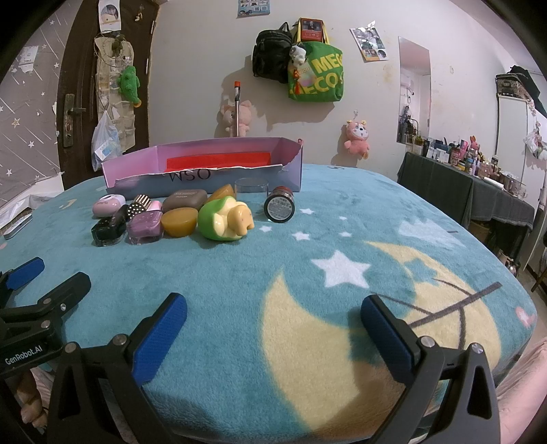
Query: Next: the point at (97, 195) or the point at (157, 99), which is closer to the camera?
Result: point at (97, 195)
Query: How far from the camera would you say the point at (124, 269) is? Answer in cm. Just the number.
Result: 13.5
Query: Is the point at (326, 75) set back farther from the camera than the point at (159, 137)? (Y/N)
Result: N
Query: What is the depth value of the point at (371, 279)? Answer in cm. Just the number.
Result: 13.3
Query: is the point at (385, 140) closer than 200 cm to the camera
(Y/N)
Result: Y
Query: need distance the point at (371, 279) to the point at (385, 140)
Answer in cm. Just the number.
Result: 143.8
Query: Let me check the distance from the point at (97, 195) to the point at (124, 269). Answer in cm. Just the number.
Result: 32.5
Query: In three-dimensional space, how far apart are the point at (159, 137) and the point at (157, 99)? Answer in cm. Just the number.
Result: 29.1
